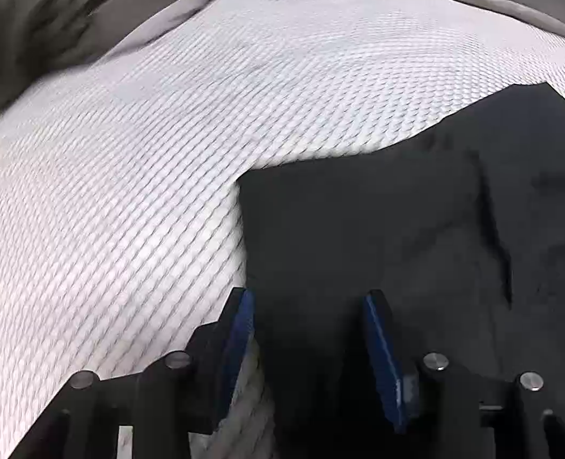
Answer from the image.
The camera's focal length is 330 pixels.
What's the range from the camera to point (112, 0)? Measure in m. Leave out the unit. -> 0.378
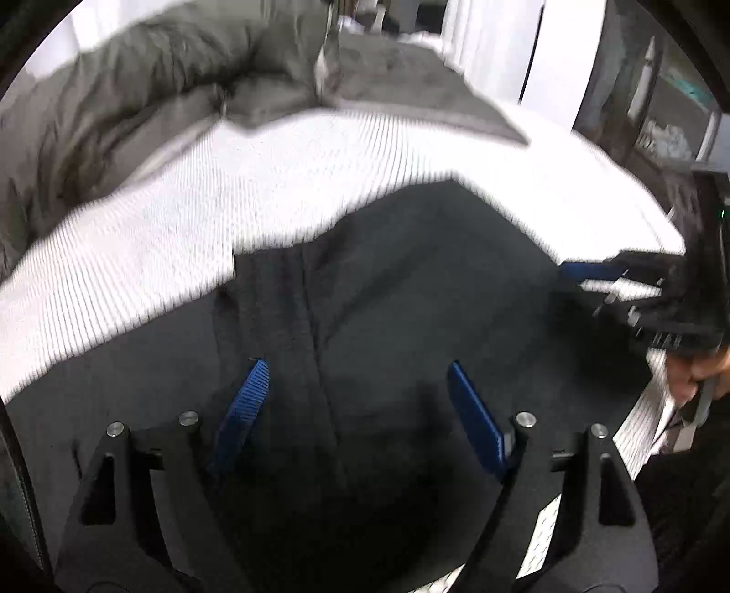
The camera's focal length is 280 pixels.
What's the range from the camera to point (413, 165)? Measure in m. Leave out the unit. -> 0.400
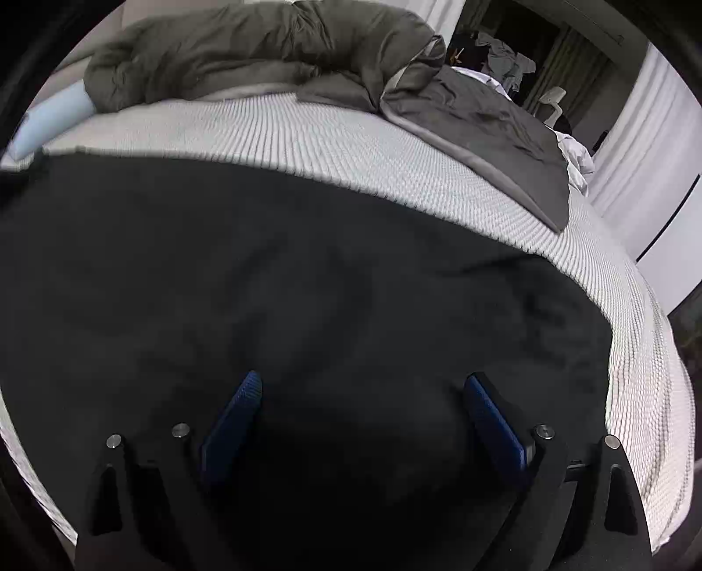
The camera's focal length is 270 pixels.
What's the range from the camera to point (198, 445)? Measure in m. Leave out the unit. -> 0.063
